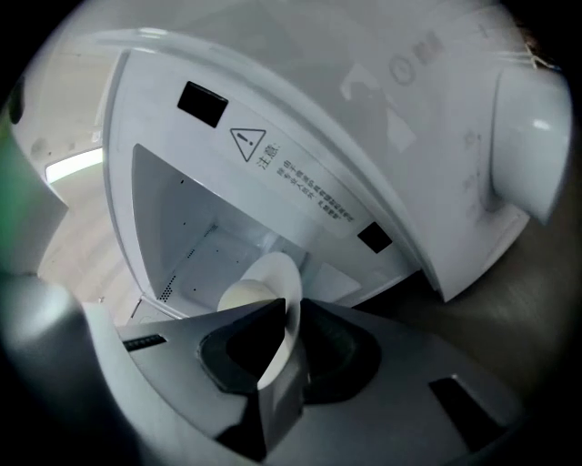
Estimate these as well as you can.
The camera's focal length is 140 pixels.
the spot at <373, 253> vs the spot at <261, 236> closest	the spot at <373, 253>
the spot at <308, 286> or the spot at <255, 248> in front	the spot at <308, 286>
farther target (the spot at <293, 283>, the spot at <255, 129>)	the spot at <293, 283>
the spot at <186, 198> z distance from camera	19 cm
